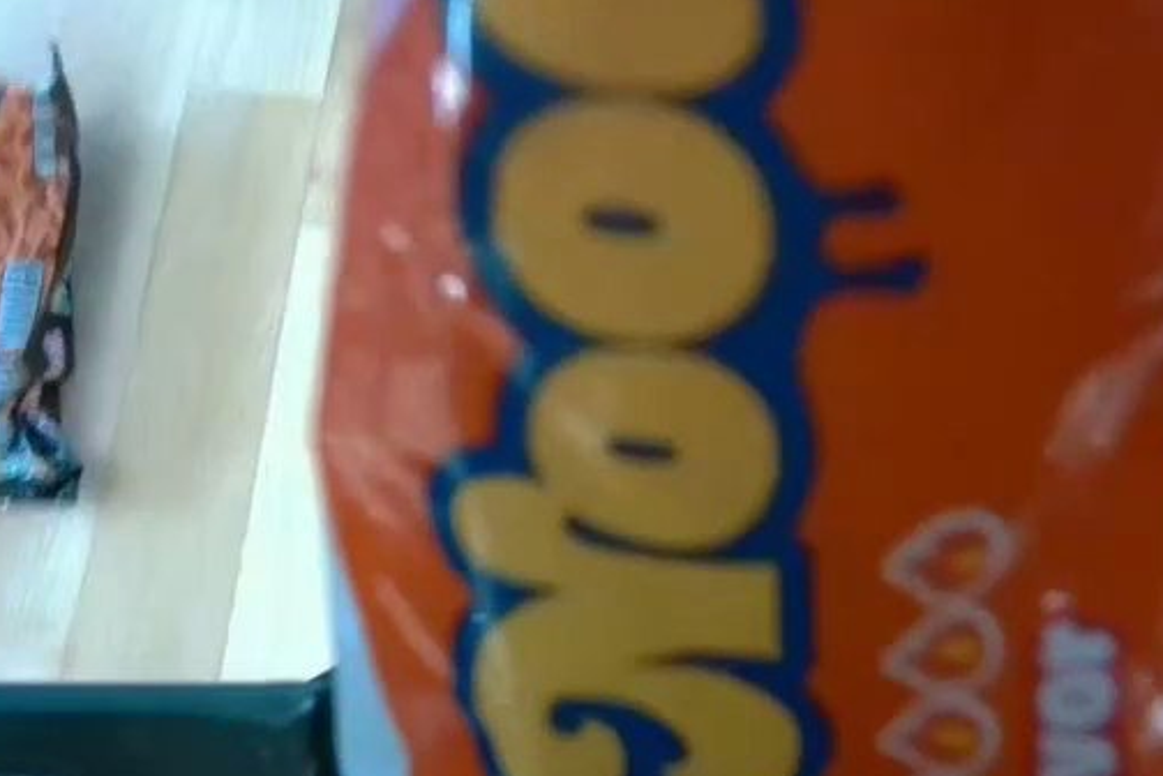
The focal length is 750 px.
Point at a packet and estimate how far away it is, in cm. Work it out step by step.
Pixel: (8, 176)
Edge pixels: (6, 79), (6, 497)
Size in pixels = 497 - 79 = 418 px
Actual size ≈ 12.4 cm
Depth = focal length * actual size / size in pixels = 750 * 12.4 / 418 = 22.2 cm
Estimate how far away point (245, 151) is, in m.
0.26
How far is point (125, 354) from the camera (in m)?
0.24
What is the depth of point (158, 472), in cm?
23.8
